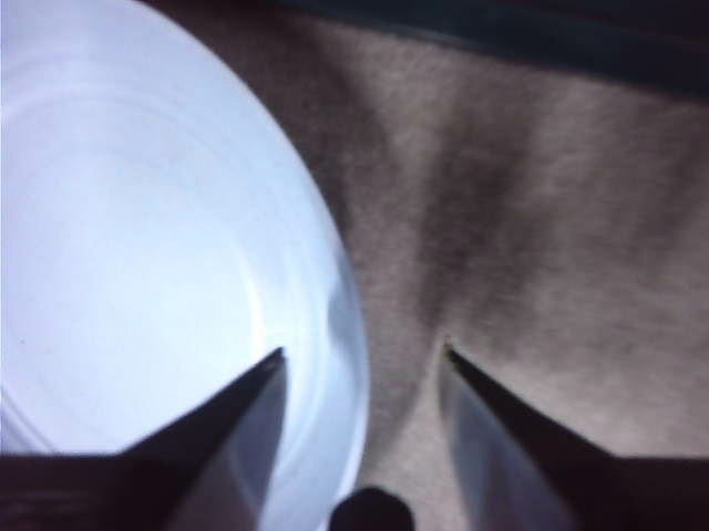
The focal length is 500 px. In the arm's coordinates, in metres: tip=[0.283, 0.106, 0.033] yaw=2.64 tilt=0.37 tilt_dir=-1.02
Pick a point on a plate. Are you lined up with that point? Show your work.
Plate: pixel (173, 251)
Spot straight below the gripper: (393, 349)
Offset right in the image ≈ -0.075 m
Offset up in the image ≈ 0.024 m
Image right, in the arm's axes = (cos(yaw), sin(yaw)) = (cos(2.64), sin(2.64)) = (-0.877, 0.481)
Image up, in the arm's axes = (-sin(yaw), cos(yaw)) = (-0.481, -0.877)
Move = offset right × image right + offset up × image up = -0.075 × (-0.877, 0.481) + 0.024 × (-0.481, -0.877) = (0.054, -0.057) m
New position = tip + move = (0.283, 0.106) + (0.054, -0.057) = (0.337, 0.049) m
Length of the move = √(0.054² + (-0.057)²) = 0.079 m
Lined up (within 0.02 m)? 0.079 ≥ 0.02, so no
